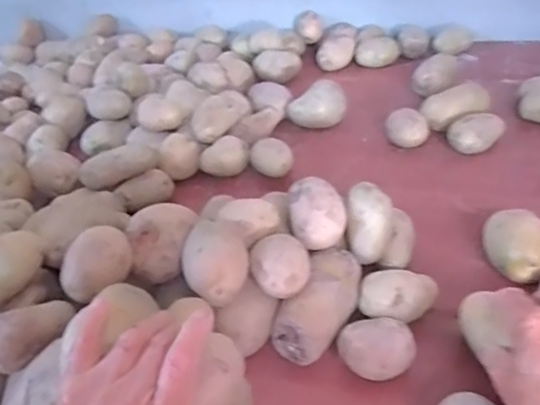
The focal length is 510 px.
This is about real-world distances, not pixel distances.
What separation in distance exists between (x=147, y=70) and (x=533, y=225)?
60.6cm

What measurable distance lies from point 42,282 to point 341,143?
1.359ft

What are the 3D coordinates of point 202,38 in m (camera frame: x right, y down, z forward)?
(-0.119, -0.292, 0.917)

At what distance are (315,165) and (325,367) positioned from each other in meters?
0.284

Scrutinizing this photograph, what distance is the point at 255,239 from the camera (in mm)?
465

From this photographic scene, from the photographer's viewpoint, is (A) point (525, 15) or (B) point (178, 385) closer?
(B) point (178, 385)

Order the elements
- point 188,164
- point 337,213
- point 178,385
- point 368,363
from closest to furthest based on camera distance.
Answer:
point 178,385 < point 368,363 < point 337,213 < point 188,164

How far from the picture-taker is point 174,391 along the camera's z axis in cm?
30.0

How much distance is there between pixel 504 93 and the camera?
2.433 ft

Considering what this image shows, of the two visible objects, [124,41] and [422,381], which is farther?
[124,41]

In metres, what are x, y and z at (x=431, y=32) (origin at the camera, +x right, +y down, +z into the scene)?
(0.268, -0.283, 0.856)

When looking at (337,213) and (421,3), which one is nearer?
(337,213)

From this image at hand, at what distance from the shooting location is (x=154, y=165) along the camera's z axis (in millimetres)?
631

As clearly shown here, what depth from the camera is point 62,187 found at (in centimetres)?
61.2

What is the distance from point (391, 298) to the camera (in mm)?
436

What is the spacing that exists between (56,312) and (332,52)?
621mm

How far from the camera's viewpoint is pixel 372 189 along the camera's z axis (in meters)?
0.484

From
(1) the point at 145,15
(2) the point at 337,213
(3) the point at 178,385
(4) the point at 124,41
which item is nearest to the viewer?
(3) the point at 178,385

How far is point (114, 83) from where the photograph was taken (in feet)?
2.408

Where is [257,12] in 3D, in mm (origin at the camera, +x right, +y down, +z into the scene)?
(-24, -384, 1037)

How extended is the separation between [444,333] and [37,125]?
0.582 meters

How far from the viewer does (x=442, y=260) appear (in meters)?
0.519

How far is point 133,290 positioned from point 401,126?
1.356 feet
